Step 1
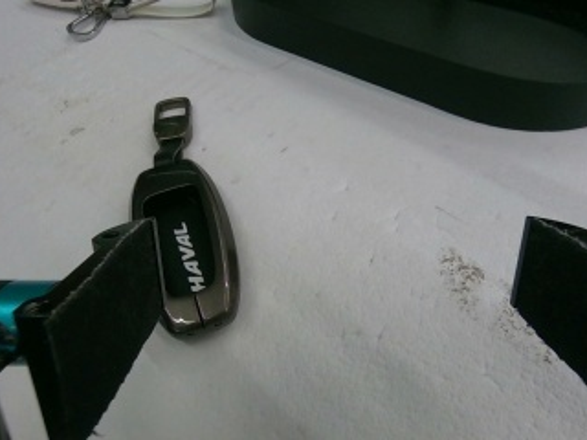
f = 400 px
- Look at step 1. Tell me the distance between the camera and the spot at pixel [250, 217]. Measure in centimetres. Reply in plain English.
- Somewhere near 18.8 cm.
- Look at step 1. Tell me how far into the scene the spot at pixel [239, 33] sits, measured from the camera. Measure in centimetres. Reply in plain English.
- It's about 29.5 cm away.
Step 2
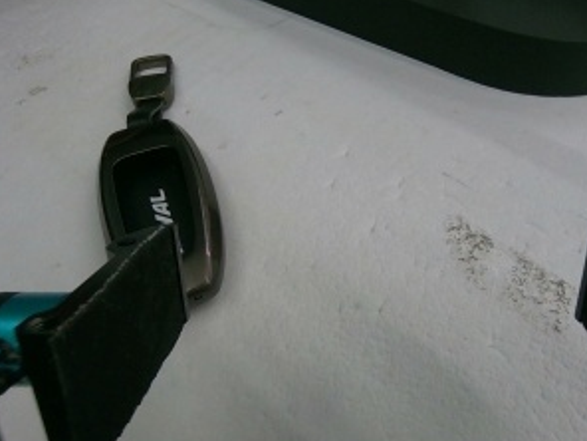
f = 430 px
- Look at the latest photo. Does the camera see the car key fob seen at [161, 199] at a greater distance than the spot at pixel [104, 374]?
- Yes.
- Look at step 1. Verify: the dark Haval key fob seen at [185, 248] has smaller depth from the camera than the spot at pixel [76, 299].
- No.
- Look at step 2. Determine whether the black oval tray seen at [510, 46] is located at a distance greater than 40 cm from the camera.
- No.
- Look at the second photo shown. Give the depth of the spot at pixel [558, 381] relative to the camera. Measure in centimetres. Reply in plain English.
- 12.3 cm or so.
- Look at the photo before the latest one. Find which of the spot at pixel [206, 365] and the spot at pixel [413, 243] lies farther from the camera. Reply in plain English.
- The spot at pixel [413, 243] is further away.
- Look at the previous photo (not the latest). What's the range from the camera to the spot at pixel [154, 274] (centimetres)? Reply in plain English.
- Roughly 9.4 cm from the viewpoint.
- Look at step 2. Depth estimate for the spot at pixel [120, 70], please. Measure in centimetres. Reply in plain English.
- About 24.1 cm from the camera.
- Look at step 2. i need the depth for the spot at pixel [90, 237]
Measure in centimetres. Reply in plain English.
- It's 17.3 cm away.
